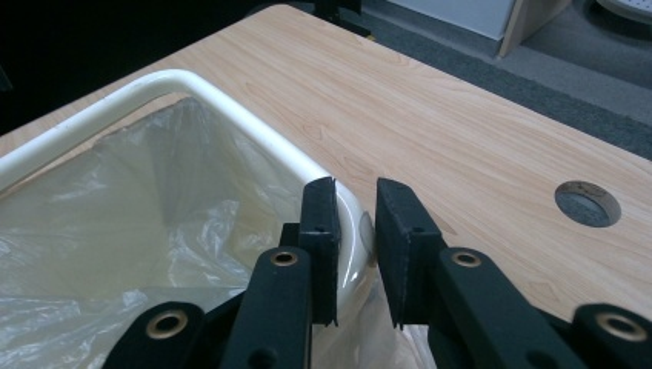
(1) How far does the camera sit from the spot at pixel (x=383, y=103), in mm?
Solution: Around 396 mm.
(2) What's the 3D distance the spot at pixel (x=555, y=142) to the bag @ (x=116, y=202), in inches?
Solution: Around 15.2 in, point to point.
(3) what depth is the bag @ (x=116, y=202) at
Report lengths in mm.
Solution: The camera is 195 mm from the bag @ (x=116, y=202).
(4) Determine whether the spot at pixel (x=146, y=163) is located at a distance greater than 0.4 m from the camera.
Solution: no
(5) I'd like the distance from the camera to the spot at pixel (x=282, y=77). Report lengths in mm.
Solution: 449 mm, roughly.
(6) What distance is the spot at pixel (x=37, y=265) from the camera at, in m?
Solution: 0.176 m or so.
